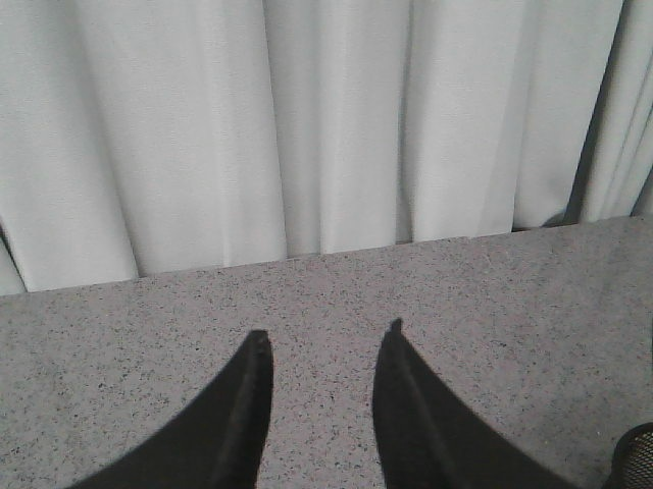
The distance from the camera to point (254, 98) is 0.45 m.
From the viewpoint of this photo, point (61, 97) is 0.42 m away.
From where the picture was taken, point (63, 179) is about 0.45 m away.
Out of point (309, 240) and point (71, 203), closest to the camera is point (71, 203).
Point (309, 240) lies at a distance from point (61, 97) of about 0.29 m.
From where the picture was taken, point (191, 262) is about 0.56 m away.
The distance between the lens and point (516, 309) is 0.51 m.
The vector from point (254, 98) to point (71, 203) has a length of 0.19 m.
